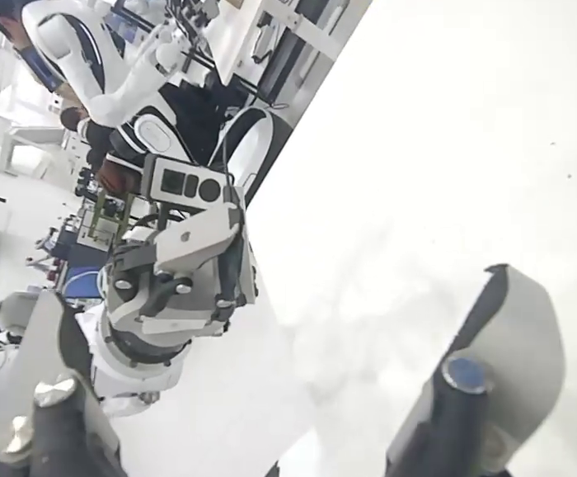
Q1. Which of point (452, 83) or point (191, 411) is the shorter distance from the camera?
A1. point (452, 83)

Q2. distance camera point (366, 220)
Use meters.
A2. around 0.372 m

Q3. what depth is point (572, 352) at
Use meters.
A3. around 0.202 m

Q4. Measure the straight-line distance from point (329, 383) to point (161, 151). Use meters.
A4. around 1.522 m

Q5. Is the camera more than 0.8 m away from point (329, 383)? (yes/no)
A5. no

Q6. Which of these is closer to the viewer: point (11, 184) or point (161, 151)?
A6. point (161, 151)

